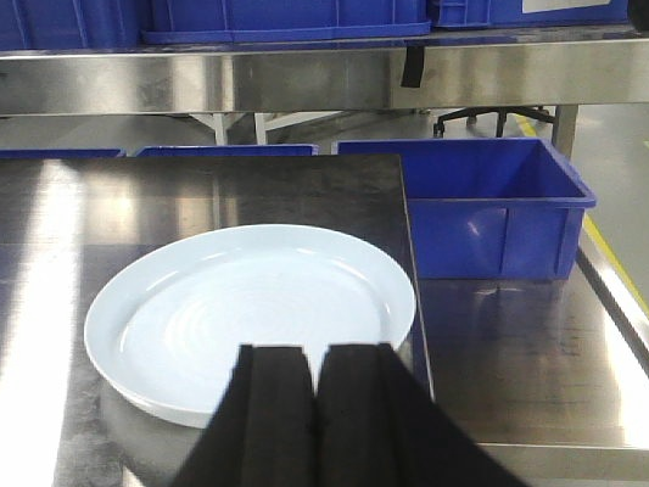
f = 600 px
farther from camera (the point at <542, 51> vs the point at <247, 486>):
the point at <542, 51>
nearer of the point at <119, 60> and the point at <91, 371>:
the point at <91, 371>
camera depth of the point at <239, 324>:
352mm
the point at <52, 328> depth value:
357mm
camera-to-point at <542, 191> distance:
1159mm
